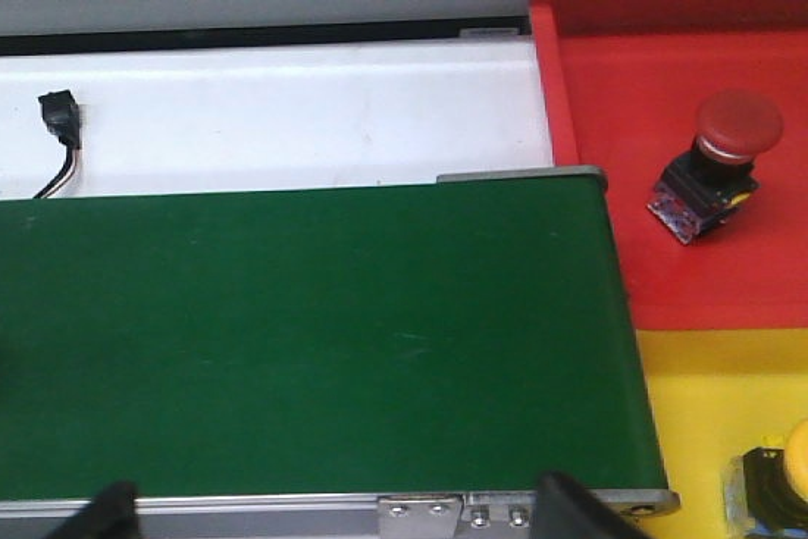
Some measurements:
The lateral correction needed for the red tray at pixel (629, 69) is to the right.
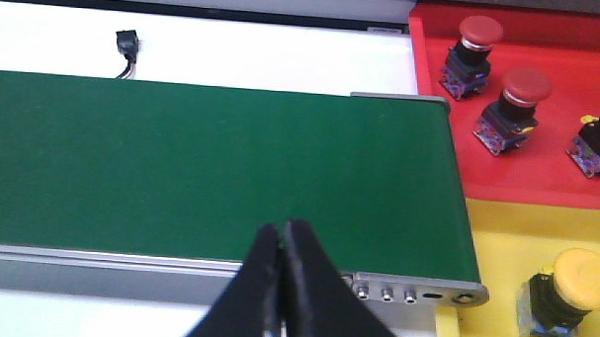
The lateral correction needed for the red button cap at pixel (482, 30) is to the right.
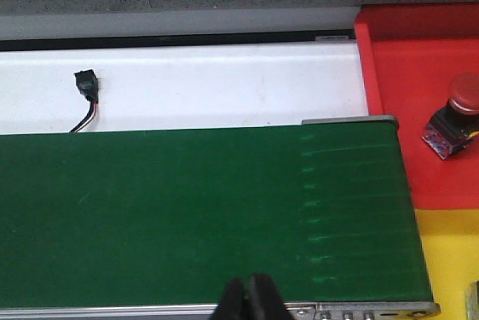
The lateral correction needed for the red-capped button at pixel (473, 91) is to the right.
